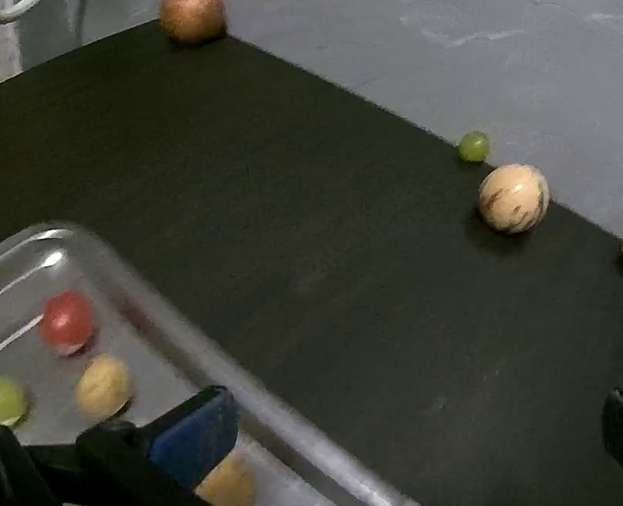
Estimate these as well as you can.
**Question:** From this vantage point, how far off is point x=346, y=67?
Options: 23 cm | 75 cm | 34 cm | 51 cm
**Answer:** 51 cm

**Question:** Which is more close to camera, point x=383, y=487 or point x=404, y=94?
Options: point x=383, y=487 | point x=404, y=94
**Answer:** point x=383, y=487

**Question:** Report the depth value at point x=131, y=34.
Options: 95 cm | 54 cm
**Answer:** 54 cm

**Question:** What depth does the camera see point x=104, y=69 at?
Options: 31 cm | 49 cm
**Answer:** 49 cm

